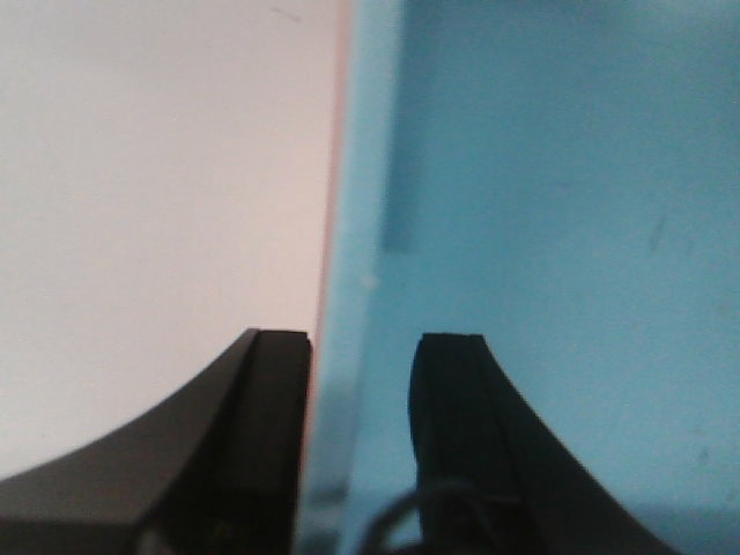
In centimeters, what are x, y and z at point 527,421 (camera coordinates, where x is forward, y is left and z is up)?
(8.9, -2.7, -2.6)

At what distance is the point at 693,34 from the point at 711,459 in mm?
157

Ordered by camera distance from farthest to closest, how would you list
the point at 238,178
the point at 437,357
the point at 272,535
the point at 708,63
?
the point at 238,178, the point at 708,63, the point at 437,357, the point at 272,535

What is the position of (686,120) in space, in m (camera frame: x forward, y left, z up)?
(0.184, -0.106, 0.042)

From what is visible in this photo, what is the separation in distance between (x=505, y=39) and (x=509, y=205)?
52 millimetres

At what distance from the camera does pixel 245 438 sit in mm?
84

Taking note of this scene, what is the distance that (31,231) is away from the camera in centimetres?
22.4

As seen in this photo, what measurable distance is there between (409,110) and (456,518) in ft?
0.509

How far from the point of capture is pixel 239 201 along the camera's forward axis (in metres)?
0.226

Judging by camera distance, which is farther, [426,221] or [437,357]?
[426,221]

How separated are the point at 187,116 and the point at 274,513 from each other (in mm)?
175

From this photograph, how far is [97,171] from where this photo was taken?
220 mm

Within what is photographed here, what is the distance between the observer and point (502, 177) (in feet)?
0.613

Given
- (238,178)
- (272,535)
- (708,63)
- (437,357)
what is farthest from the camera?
(238,178)

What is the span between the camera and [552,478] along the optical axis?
0.245 feet

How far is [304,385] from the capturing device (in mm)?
98

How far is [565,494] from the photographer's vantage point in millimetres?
72

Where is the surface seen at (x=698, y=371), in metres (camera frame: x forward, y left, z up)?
(0.209, -0.125, -0.044)

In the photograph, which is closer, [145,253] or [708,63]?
[708,63]

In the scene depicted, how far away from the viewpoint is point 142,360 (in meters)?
0.240
